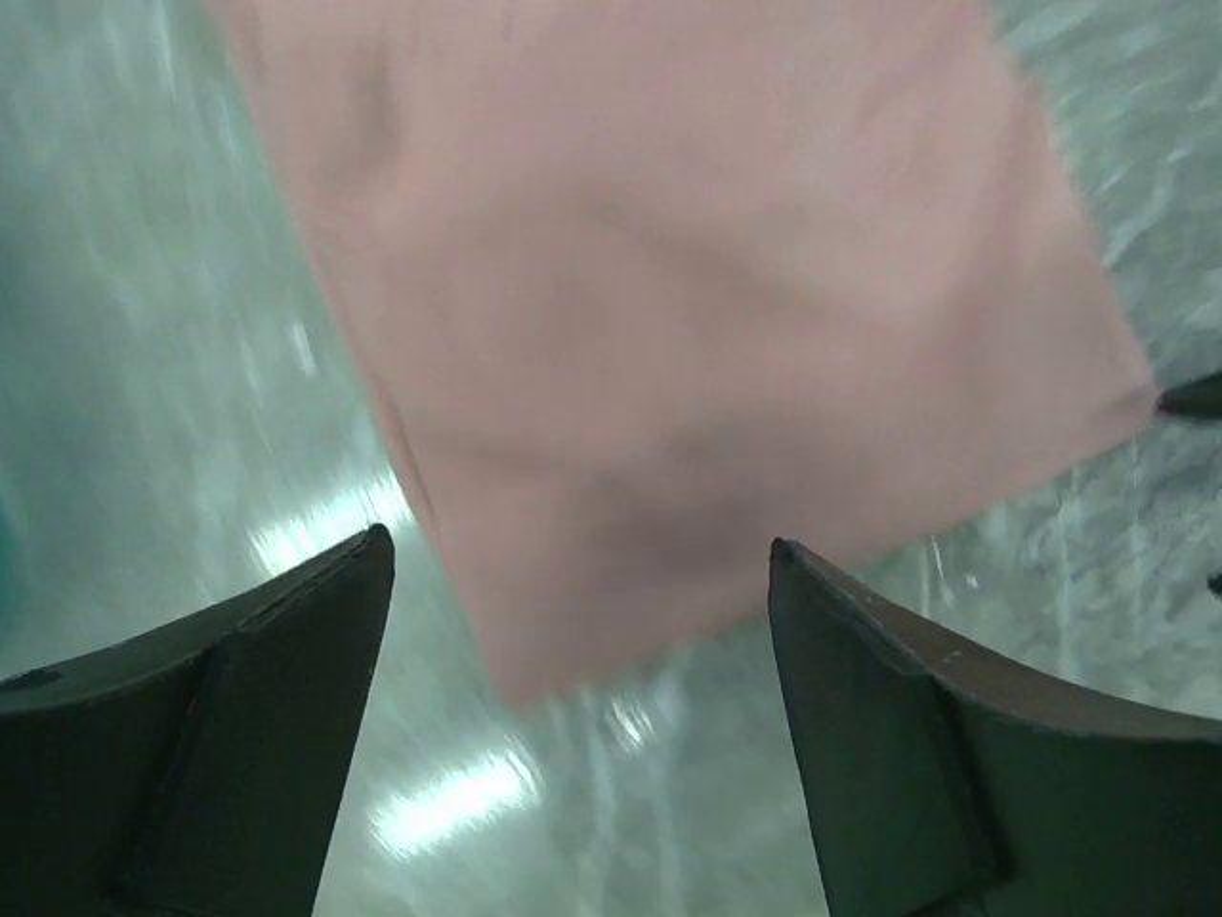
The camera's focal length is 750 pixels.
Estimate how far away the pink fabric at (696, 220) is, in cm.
27.9
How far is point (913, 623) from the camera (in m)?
0.10
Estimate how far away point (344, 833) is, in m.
0.26
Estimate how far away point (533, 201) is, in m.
0.27
